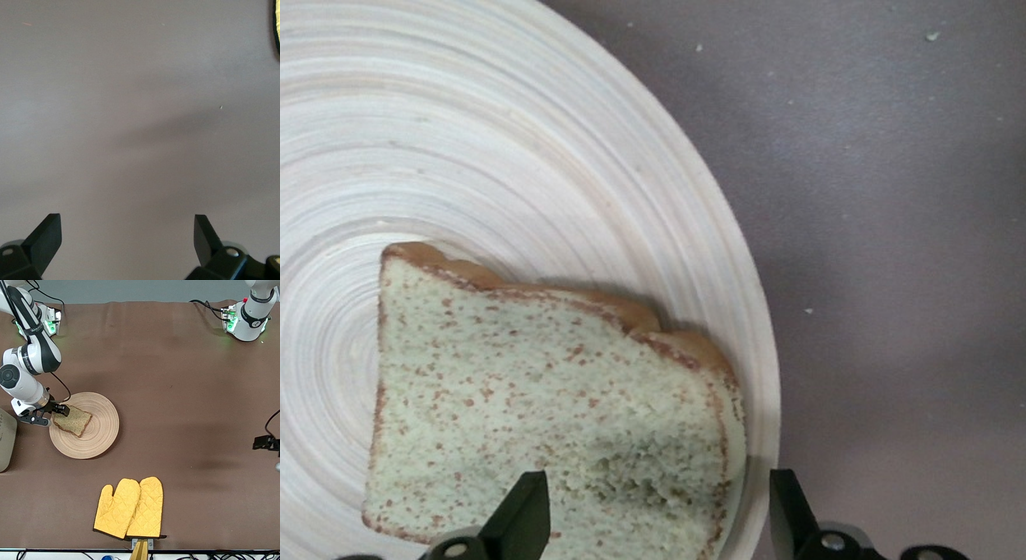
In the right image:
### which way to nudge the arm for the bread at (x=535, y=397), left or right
left

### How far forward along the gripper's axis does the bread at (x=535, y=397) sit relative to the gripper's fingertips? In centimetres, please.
1.0 cm

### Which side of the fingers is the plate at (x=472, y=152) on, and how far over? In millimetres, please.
65 mm to the left

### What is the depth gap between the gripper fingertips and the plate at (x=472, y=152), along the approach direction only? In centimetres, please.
2.1 cm

